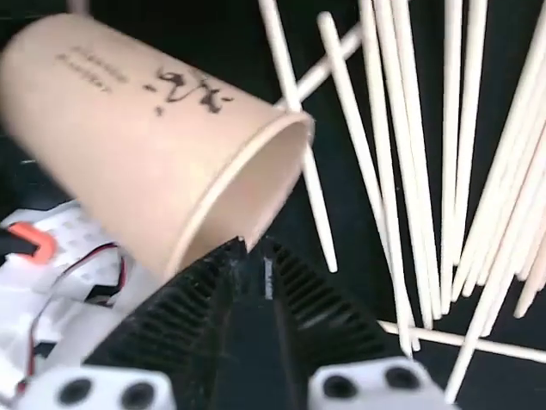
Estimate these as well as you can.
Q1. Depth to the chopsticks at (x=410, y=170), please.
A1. Roughly 18.0 cm

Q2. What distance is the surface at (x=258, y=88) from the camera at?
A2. Roughly 16.6 cm

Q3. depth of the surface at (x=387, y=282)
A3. Roughly 21.5 cm

